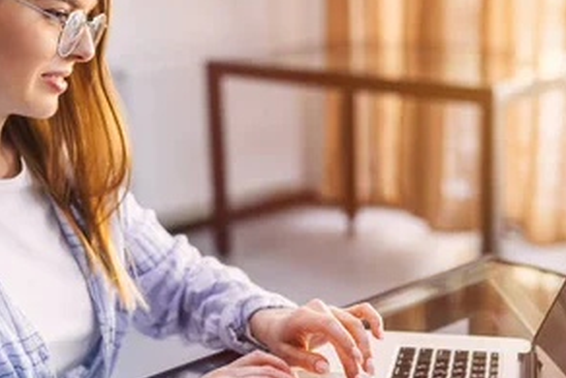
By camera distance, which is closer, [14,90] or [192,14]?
[14,90]

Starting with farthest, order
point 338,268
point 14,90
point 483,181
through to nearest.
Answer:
1. point 338,268
2. point 483,181
3. point 14,90

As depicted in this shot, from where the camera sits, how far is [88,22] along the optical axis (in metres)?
1.15

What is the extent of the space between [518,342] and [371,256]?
7.46 ft

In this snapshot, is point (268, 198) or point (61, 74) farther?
point (268, 198)

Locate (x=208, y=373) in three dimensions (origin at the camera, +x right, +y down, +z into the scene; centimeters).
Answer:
(-8, 19, 109)

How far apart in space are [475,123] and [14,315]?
267 centimetres

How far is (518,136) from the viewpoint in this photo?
11.3 ft

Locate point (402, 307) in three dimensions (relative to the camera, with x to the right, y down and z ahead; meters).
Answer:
(0.15, 0.15, 1.35)

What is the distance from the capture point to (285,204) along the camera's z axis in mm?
4087

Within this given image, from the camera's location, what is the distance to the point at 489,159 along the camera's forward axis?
108 inches

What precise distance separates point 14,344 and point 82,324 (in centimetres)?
12

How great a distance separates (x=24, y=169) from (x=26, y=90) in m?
0.15

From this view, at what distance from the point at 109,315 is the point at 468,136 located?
2.55m

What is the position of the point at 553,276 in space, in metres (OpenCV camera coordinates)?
(0.35, 0.11, 1.45)

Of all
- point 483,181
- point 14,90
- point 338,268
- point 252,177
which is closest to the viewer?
point 14,90

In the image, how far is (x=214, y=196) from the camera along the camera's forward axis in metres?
3.59

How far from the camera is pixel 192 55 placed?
3668 millimetres

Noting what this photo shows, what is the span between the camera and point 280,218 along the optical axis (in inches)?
157

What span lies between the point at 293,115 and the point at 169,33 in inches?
27.7

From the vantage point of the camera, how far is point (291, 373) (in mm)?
1029

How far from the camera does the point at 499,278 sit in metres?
1.46

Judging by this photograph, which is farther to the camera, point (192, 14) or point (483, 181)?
point (192, 14)
